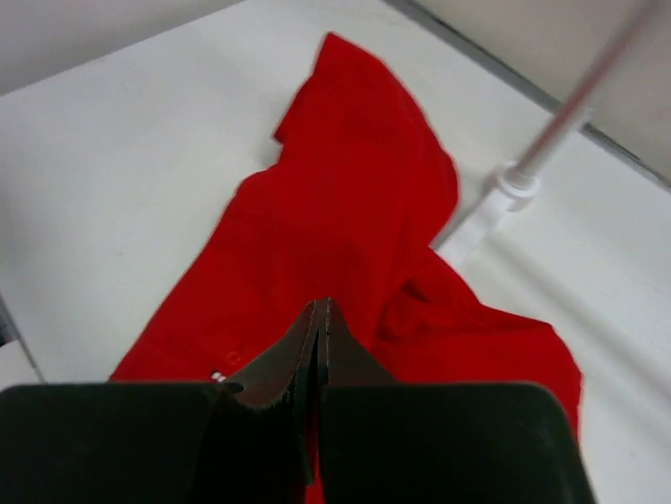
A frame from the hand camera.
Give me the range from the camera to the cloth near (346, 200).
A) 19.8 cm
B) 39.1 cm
B
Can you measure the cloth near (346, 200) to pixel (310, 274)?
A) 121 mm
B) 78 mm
B
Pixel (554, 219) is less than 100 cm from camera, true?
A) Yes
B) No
A
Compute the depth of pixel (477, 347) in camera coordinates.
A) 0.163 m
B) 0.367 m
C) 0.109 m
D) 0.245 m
B
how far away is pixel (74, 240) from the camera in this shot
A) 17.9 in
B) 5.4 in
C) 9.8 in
A
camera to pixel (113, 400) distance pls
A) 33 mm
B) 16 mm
A
